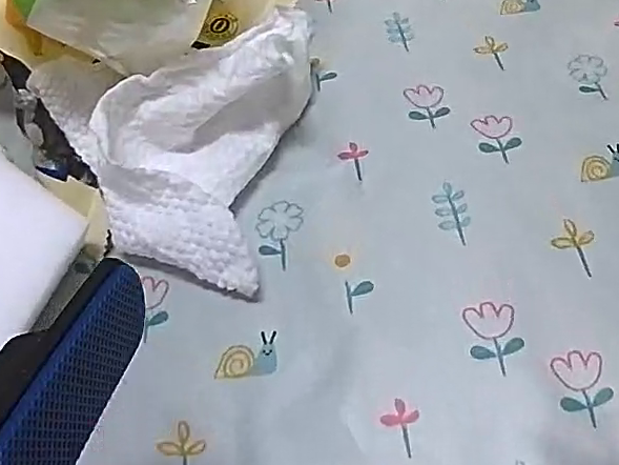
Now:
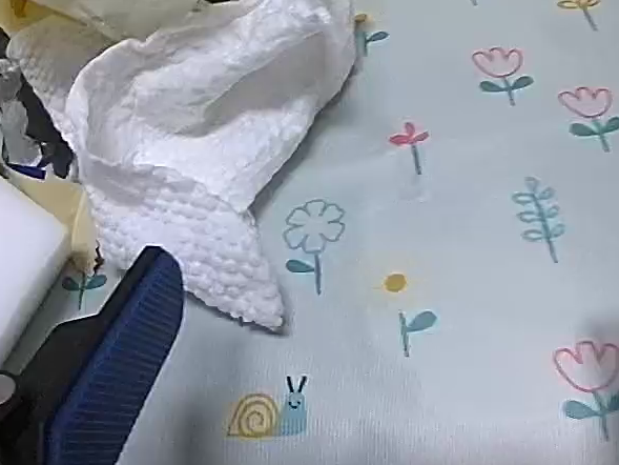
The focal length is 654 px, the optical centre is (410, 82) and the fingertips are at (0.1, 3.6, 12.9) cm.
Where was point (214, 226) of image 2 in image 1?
[206, 215]
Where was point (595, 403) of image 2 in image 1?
[494, 347]
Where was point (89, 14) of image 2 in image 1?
[106, 54]
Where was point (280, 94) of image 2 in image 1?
[253, 119]
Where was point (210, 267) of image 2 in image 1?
[203, 247]
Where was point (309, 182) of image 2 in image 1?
[275, 187]
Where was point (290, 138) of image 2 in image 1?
[261, 152]
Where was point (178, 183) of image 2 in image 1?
[178, 184]
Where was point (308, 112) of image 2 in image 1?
[275, 133]
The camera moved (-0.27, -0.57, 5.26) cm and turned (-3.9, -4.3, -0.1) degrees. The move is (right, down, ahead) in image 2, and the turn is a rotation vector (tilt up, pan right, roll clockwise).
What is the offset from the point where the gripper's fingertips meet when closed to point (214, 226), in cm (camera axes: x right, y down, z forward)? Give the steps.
In image 1: (206, 215)
Lens distortion: small
Corrected for the turn = (206, 215) rotated by (3.9, 4.3, 0.1) degrees = (261, 167)
Shift in y = 167 - 226 = -59 px
Pixels from centre = 167 - 82 = 85 px
Depth = (focal length * move down - pixels from centre * move ahead) / shift = (654 * (-0.57) - 85 * 5.26) / (-59) = (-372.78 - 447.1) / (-59) = -819.88 / (-59) = 13.9 cm
Right of the camera ≈ -4.4 cm
Down from the camera ≈ 3.2 cm
From the fingertips = (right, down, depth) - fingertips = (-4.4, 3.2, 13.9) - (0.1, 3.6, 12.9) = (-4.5, -0.4, 1.0) cm
Between the fingers? maybe
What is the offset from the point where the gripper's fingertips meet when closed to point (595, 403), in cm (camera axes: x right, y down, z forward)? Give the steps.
In image 1: (494, 347)
Lens distortion: too large to triangulate
Estimated depth ≈ 12.7 cm
Right of the camera ≈ 4.1 cm
Down from the camera ≈ 7.0 cm
From the fingertips = (right, down, depth) - fingertips = (4.1, 7.0, 12.7) - (0.1, 3.6, 12.9) = (4.0, 3.4, -0.2) cm
Between the fingers? no
